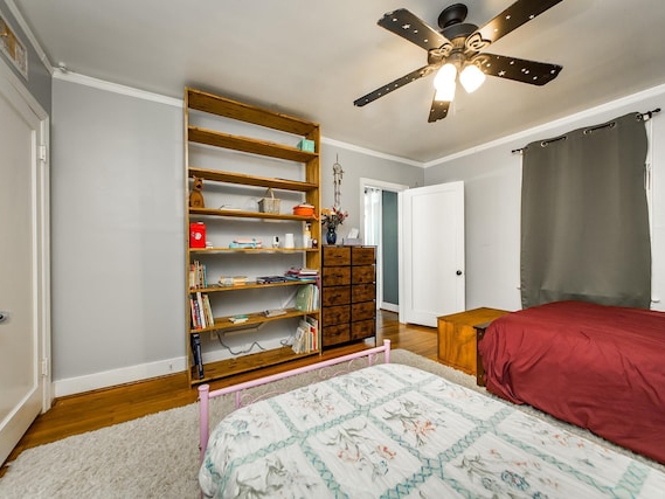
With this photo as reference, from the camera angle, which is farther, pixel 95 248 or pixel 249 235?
pixel 249 235

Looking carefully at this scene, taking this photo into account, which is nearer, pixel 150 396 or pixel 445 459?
pixel 445 459

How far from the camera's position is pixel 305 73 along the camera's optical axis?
2.26m

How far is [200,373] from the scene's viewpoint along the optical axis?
2.33 meters

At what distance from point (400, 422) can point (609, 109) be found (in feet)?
12.1

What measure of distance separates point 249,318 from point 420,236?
273 centimetres

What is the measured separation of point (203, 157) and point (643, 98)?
4.15 m

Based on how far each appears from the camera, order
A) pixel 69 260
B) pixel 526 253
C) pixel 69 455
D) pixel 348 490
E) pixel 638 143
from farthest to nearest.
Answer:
pixel 526 253
pixel 638 143
pixel 69 260
pixel 69 455
pixel 348 490

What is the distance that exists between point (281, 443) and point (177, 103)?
9.60 feet

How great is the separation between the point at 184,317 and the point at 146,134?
1703 millimetres

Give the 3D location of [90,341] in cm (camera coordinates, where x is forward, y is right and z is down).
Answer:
(221, -198, 76)

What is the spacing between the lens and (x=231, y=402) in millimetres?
2034

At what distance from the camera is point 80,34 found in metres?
1.79

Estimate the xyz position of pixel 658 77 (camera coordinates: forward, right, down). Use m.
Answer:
(2.42, 2.75, -1.45)

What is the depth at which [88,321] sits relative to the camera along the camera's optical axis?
220 centimetres

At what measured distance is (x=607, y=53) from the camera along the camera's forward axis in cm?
207

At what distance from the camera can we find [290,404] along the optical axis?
1140 millimetres

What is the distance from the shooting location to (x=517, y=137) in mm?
3495

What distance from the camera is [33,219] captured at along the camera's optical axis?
1791 mm

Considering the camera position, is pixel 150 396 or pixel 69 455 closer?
pixel 69 455

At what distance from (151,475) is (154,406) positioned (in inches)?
29.3

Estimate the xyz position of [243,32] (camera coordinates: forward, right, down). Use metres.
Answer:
(1.81, -0.59, -1.44)

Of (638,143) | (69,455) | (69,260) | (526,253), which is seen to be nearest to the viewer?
(69,455)
